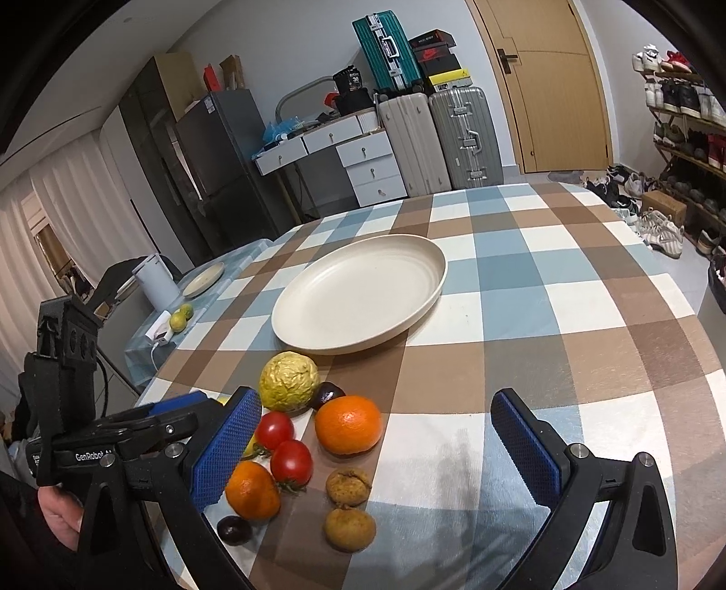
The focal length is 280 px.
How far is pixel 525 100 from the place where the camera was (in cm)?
146.0

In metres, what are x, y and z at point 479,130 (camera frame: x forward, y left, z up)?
(1.337, -0.628, 1.116)

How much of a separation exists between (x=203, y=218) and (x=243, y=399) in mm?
2860

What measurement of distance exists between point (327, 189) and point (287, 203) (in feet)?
1.21

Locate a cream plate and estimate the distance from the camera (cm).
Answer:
(363, 294), 31.4 cm

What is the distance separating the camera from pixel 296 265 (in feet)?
1.54

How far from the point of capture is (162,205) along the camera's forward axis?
2.18m

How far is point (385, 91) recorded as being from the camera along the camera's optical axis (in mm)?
1353

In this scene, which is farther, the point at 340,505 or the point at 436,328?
the point at 436,328

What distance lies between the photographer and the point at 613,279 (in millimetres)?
204

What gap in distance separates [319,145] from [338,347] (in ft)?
6.06

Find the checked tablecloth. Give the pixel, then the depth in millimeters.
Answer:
(545, 317), 206 millimeters

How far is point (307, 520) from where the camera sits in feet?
0.46

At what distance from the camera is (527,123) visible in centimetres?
159.2

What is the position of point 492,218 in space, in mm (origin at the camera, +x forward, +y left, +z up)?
(373, -174, 143)

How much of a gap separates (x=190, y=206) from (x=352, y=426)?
9.623ft

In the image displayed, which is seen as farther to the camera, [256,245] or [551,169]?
[551,169]

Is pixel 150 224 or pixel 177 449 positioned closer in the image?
pixel 177 449

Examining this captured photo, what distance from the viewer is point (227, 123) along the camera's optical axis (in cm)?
152.9

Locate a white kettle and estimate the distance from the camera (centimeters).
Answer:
(154, 281), 88.7 centimeters
